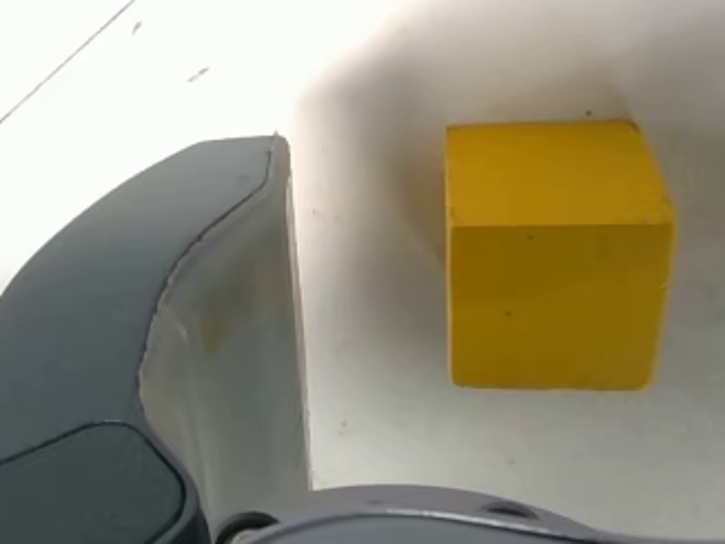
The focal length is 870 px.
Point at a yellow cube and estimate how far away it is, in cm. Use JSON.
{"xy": [557, 254], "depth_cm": 15.7}
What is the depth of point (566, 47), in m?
0.176
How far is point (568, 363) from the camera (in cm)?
17.0
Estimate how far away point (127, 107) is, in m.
0.199
